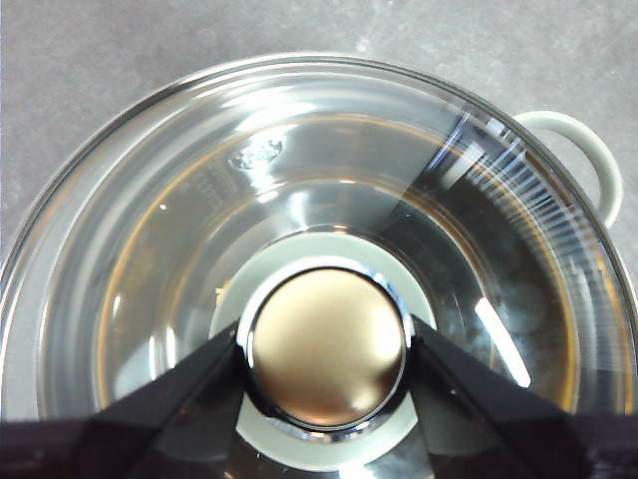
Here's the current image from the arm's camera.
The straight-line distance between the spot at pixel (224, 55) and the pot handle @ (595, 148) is 280 millimeters.
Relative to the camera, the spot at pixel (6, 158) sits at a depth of 353 millimeters.
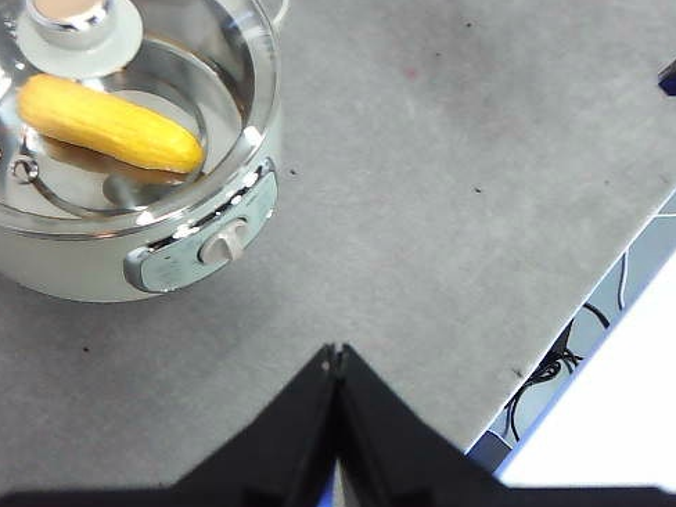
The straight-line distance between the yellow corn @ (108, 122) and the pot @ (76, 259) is 107 millimeters.
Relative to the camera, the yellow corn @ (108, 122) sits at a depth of 431 millimeters.
